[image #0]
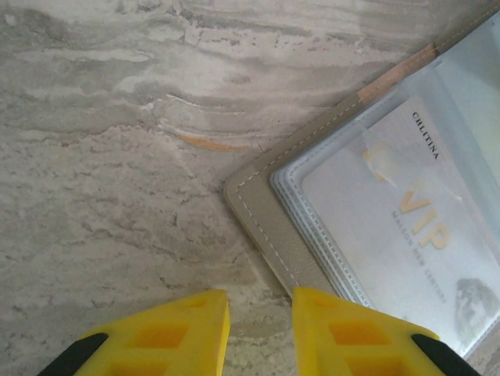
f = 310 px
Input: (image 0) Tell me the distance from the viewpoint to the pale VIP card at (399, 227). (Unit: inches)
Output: 4.0in
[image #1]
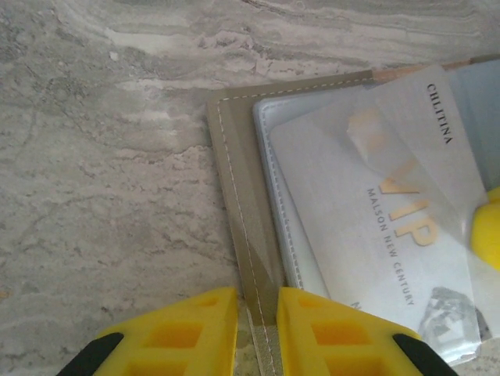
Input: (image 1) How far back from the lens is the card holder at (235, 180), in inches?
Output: 3.8in
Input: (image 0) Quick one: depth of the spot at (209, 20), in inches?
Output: 3.8in
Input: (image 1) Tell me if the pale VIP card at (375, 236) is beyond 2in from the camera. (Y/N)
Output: Y
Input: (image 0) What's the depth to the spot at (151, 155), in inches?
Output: 3.5in
